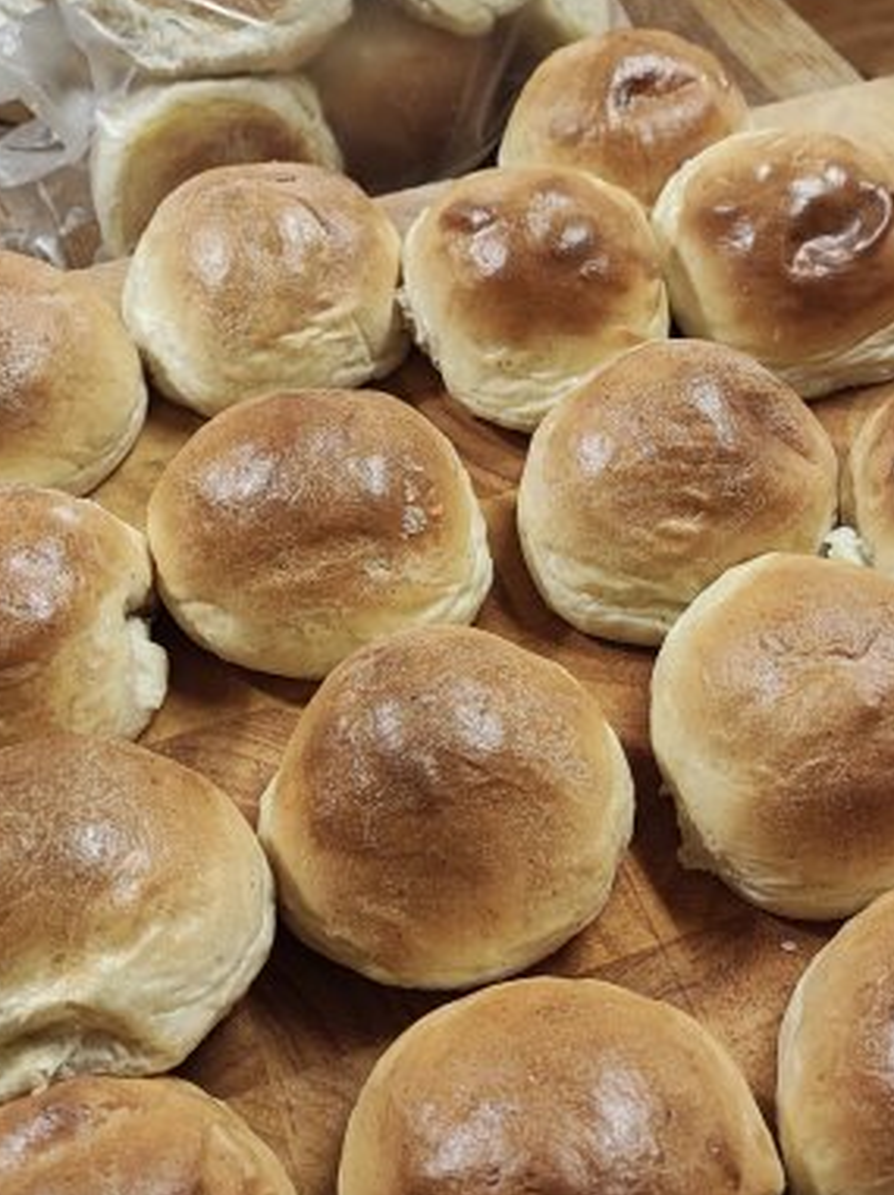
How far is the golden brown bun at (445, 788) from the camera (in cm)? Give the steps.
Opposite edges: (259, 809), (636, 809)
Actual size ≈ 8.1 cm
Apparent size = 636 - 259 = 377 px
Focal length ≈ 1610 px
Distance = focal length * actual size / apparent size = 1610 * 8.1 / 377 = 34.6 cm
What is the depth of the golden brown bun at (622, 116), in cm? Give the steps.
Opposite edges: (534, 70), (739, 127)
Actual size ≈ 6.7 cm
Apparent size = sqrt((739 - 534)^2 + (127 - 70)^2) = 213 px
Distance = focal length * actual size / apparent size = 1610 * 6.7 / 213 = 50.6 cm
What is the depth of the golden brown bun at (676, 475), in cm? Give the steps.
Opposite edges: (532, 579), (814, 412)
Actual size ≈ 8.3 cm
Apparent size = sqrt((814 - 532)^2 + (579 - 412)^2) = 328 px
Distance = focal length * actual size / apparent size = 1610 * 8.3 / 328 = 40.7 cm
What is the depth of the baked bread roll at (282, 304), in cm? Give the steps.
Opposite edges: (121, 292), (400, 294)
Actual size ≈ 7.7 cm
Apparent size = sqrt((400 - 121)^2 + (294 - 292)^2) = 279 px
Distance = focal length * actual size / apparent size = 1610 * 7.7 / 279 = 44.4 cm
